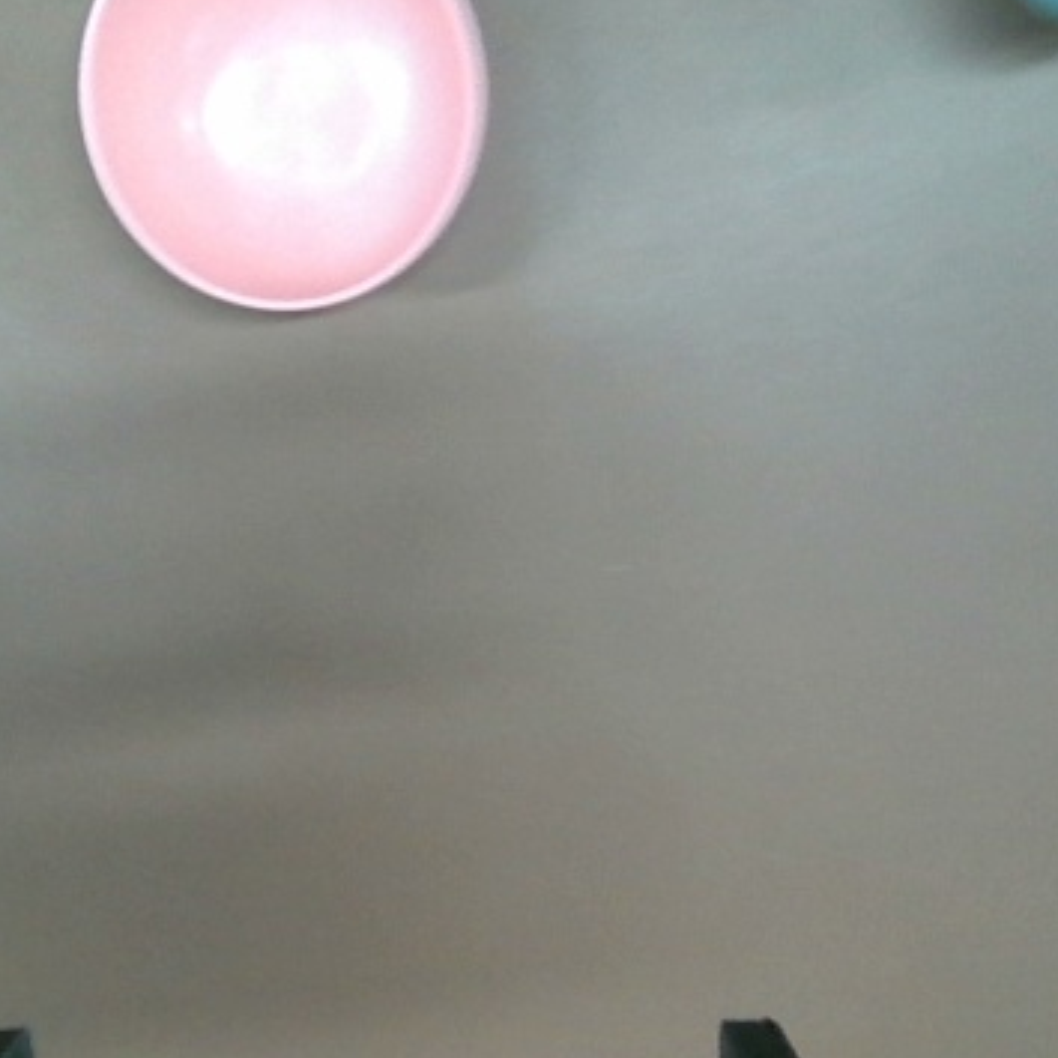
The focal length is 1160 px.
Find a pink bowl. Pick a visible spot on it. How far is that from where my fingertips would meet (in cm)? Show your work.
Where the fingertips would meet: at (385, 1035), depth ≈ 16.4 cm
Pink bowl: at (285, 64), depth ≈ 42.2 cm
Ahead = object depth - fingertip depth = 42.2 - 16.4 = 25.8 cm
Right of the fingertips ≈ -5.4 cm
Down from the fingertips ≈ -26.2 cm
Total distance = sqrt(ahead^2 + right^2 + down^2) = sqrt(25.8^2 + (-5.4)^2 + (-26.2)^2) = 37.2 cm
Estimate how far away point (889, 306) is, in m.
0.438
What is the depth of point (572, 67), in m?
0.424
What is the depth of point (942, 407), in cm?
44.8
